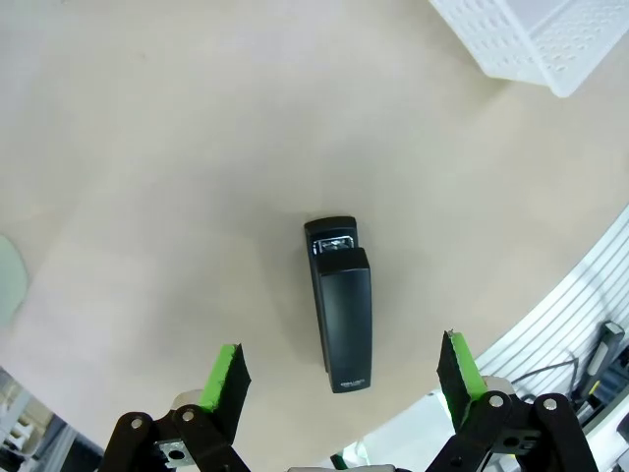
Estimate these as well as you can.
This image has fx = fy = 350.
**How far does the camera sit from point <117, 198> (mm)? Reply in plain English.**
The depth of point <117, 198> is 202 mm.

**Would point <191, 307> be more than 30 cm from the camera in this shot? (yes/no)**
no

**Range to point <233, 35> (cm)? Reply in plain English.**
Point <233, 35> sits 17.6 cm from the camera.

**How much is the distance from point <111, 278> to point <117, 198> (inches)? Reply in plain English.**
The distance separating point <111, 278> and point <117, 198> is roughly 2.4 in.

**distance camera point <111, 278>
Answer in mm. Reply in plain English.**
From the lens, point <111, 278> is about 222 mm away.

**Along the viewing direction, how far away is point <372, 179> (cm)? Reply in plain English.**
In camera coordinates, point <372, 179> has a depth of 21.8 cm.

